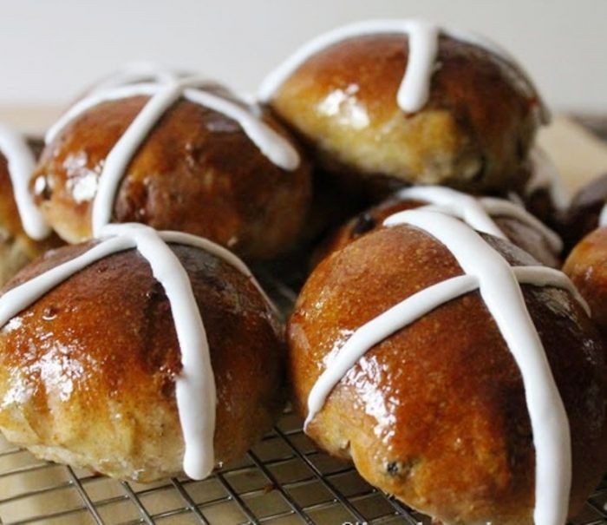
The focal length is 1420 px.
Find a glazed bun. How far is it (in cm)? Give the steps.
Pixel: (453, 374)
Opposite edges: (318, 267), (594, 486)
Apparent span = sqrt((594 - 318)^2 + (486 - 267)^2) = 352 px
Physical span: about 7.8 cm
Distance from the camera = focal length * physical span / apparent span = 1420 * 7.8 / 352 = 31.5 cm
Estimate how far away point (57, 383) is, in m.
0.321
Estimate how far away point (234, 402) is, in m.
0.327
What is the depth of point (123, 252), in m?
0.345
